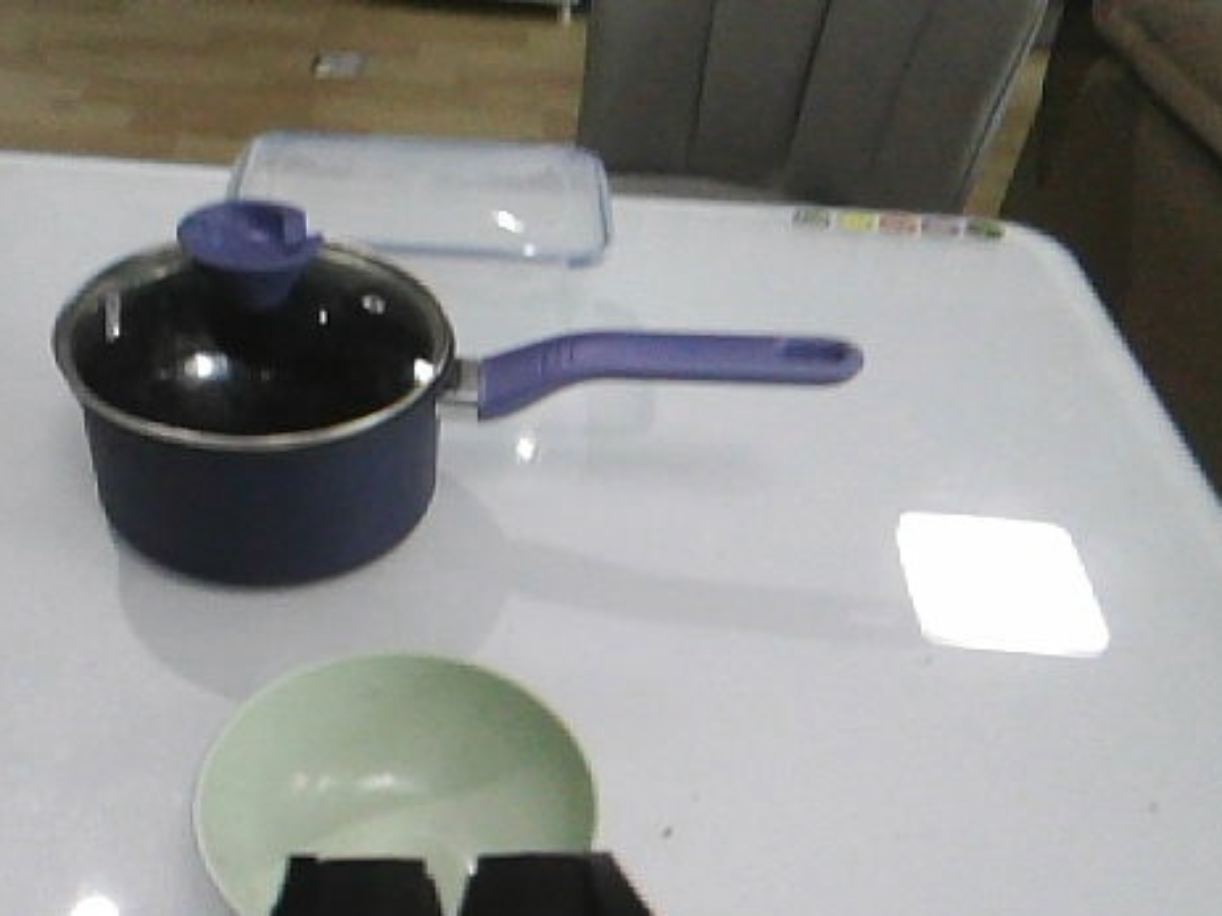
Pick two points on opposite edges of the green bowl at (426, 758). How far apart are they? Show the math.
Real size ≈ 13.6 cm
Edge pixels: (196, 793), (592, 788)
Size in pixels = √((592 − 196)² + (793 − 788)²) = 396 px
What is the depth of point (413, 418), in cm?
55.2
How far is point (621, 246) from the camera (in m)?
0.828
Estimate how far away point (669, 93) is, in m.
1.519
